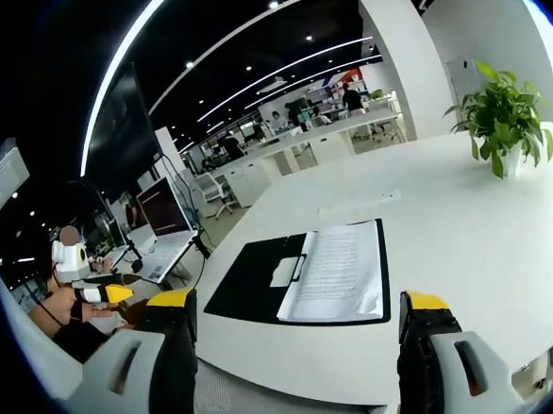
Q: What's the camera's distance to point (220, 187)? Roughly is fine. Tell me briefly.
A: The distance between the lens and point (220, 187) is 3.3 m.
Q: What is the distance between the camera and the black folder @ (252, 284)? Roughly is fine. Tell me briefly.
A: The camera is separated from the black folder @ (252, 284) by 0.5 m.
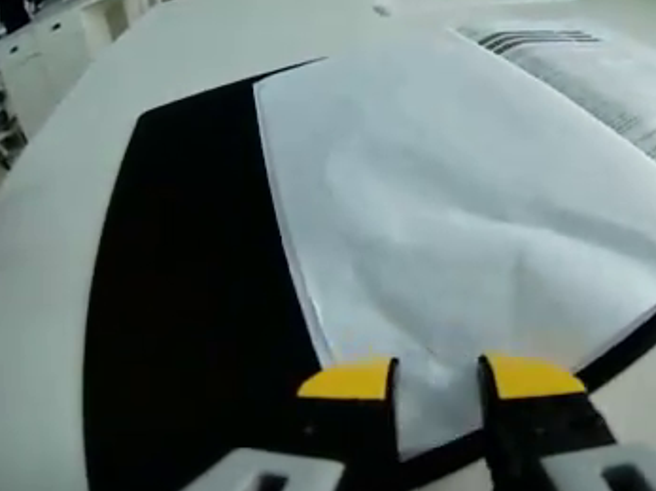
Q: What's the camera's distance to the blank page @ (469, 165)? Roughly is fine. Tell me briefly.
A: The distance between the lens and the blank page @ (469, 165) is 0.2 m.
Q: What is the distance between the camera and the printed page @ (639, 91)? Roughly is fine. Tell me briefly.
A: The camera is separated from the printed page @ (639, 91) by 0.2 m.
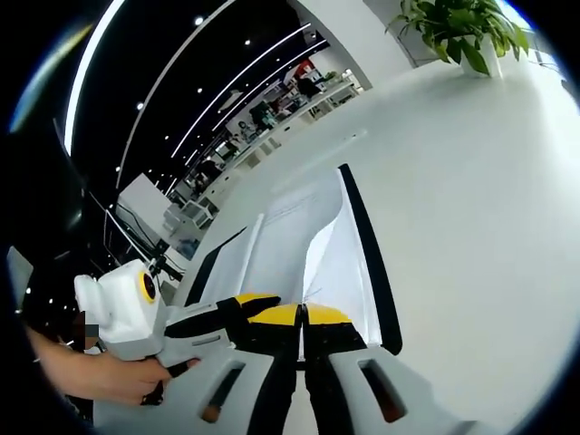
Q: What's the camera's distance to point (411, 84)? Roughly is fine. Tell me briefly.
A: The distance between the lens and point (411, 84) is 0.5 m.
Q: What is the distance between the camera and point (420, 321)? Roughly is fine. Tell me briefly.
A: The camera is separated from point (420, 321) by 0.1 m.
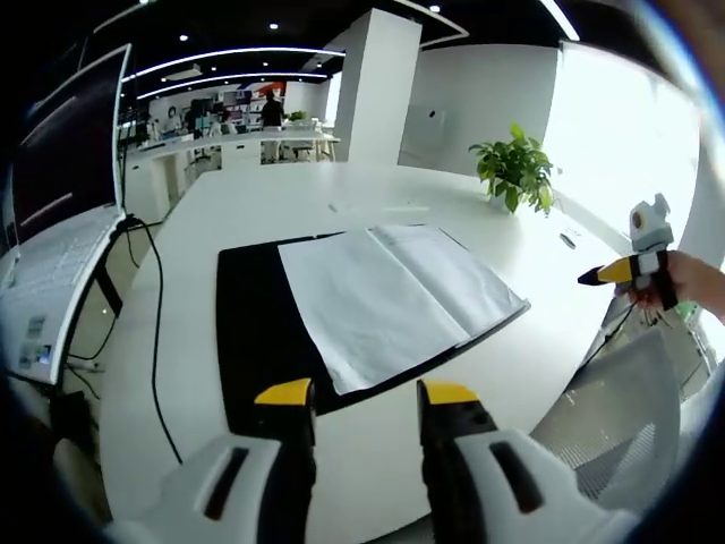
Q: What's the camera's distance to the potted plant @ (517, 170)? Roughly is fine. Tell me briefly.
A: The distance between the lens and the potted plant @ (517, 170) is 0.7 m.
Q: What is the distance between the camera and point (376, 122)? Roughly is fine. Tell me briefly.
A: The camera is separated from point (376, 122) by 2.6 m.
